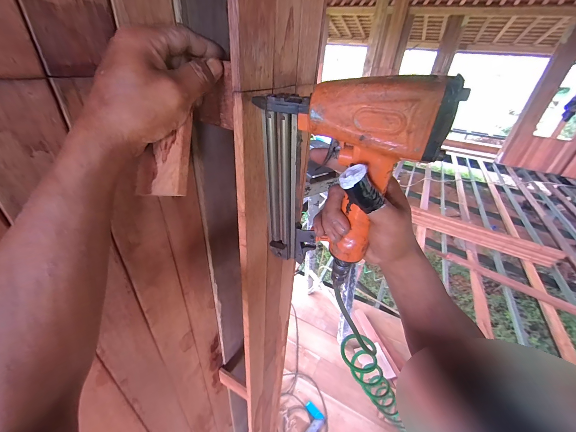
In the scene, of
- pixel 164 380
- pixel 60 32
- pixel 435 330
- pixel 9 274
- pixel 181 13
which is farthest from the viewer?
pixel 164 380

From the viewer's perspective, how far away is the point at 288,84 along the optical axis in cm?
31.4

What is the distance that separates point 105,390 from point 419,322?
440 millimetres

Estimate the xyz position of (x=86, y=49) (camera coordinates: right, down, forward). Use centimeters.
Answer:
(-17.5, -14.5, 21.1)

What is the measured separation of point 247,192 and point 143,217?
0.142 metres

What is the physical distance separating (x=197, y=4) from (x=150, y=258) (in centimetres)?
32.1

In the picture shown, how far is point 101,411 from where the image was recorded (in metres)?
0.348

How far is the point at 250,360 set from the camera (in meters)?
0.509

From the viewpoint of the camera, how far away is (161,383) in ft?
1.468

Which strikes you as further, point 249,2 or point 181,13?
point 181,13

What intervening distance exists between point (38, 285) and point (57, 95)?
15.6 centimetres

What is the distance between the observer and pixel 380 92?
0.175 meters

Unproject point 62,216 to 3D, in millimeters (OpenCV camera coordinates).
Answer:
(-164, 1, 177)

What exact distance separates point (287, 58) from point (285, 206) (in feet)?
0.590

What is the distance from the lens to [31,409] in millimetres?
162

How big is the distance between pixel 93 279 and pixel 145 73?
0.557 feet

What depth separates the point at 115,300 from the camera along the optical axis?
1.031 feet

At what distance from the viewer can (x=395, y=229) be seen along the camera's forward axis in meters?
0.230

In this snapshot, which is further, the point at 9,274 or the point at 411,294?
the point at 411,294

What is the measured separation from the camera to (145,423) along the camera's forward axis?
444mm

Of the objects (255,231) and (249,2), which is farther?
(255,231)

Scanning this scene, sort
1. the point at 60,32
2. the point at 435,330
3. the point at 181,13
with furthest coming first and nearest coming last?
1. the point at 435,330
2. the point at 181,13
3. the point at 60,32

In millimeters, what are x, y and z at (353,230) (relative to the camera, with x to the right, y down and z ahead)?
(71, 15, 265)
